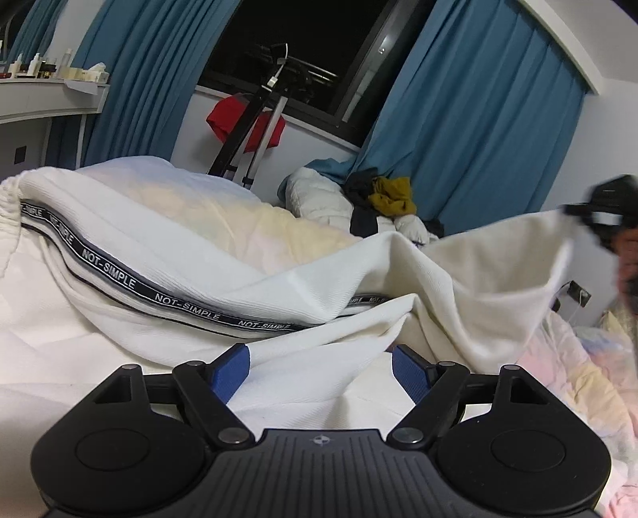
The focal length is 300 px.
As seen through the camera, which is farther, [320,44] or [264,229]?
[320,44]

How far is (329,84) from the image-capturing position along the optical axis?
1.623m

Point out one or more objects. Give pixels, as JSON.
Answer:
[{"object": "bed", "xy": [578, 371]}, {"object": "garment", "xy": [247, 279]}]

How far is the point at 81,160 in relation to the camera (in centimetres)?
128.6

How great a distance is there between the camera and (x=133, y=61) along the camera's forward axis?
111.4 cm

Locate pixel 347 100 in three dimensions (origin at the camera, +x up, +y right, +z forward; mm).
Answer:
(1139, 166, 1670)

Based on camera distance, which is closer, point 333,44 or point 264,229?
point 264,229

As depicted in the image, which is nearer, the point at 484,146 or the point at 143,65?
the point at 143,65

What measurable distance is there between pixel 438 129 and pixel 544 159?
3.126 feet

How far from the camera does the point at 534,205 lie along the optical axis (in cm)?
176.9

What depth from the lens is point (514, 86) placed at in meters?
1.357

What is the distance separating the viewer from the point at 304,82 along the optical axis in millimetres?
1043

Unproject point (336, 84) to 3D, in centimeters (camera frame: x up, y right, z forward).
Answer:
(123.9, 9.1, 162.5)

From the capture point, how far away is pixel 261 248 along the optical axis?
0.414 m

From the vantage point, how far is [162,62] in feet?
3.852

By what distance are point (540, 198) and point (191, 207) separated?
233.5 centimetres

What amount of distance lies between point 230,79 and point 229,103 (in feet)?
1.420

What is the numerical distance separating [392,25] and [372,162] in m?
1.073
